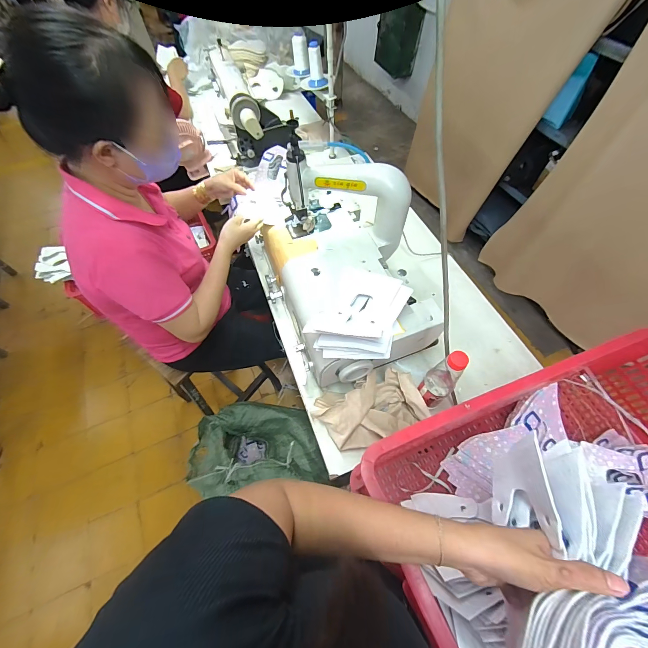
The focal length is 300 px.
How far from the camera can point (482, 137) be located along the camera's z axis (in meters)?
1.42

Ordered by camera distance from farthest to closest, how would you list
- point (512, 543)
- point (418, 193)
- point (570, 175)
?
point (418, 193)
point (570, 175)
point (512, 543)

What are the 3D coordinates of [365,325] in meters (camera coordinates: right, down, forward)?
(0.074, 0.003, 0.541)

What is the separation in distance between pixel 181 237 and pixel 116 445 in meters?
1.19

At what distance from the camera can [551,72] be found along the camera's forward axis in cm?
109.9

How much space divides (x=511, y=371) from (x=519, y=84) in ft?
3.98

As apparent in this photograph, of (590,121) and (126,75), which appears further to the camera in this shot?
(590,121)

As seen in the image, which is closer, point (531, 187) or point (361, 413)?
point (361, 413)

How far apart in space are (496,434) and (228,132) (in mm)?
1352

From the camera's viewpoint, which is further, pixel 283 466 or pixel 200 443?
pixel 200 443

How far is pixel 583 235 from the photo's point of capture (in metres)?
1.23

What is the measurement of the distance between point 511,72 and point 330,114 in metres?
0.79

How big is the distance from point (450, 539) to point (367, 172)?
614 mm

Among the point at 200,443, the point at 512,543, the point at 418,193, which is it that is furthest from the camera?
the point at 418,193

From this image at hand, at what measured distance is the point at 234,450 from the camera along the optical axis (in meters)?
1.02

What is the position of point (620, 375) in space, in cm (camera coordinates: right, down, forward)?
(60.3, 10.5, 62.0)

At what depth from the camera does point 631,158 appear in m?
1.01

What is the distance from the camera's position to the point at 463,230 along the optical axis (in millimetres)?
1797

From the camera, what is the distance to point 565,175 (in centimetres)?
118.0

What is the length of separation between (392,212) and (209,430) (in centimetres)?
89.5

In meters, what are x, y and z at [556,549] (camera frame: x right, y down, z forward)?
(0.224, 0.218, 0.294)

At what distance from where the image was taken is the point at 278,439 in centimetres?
100.1

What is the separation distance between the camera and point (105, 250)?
51.4 cm
